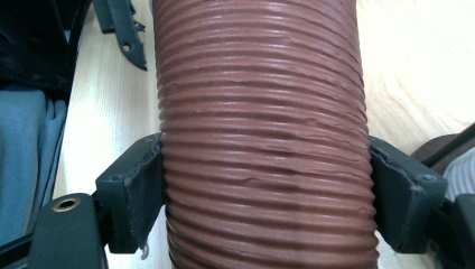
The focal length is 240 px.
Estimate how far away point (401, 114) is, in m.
0.215
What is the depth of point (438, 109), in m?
0.216
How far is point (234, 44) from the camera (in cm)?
6.2
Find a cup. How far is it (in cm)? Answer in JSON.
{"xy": [263, 135], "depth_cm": 5.9}
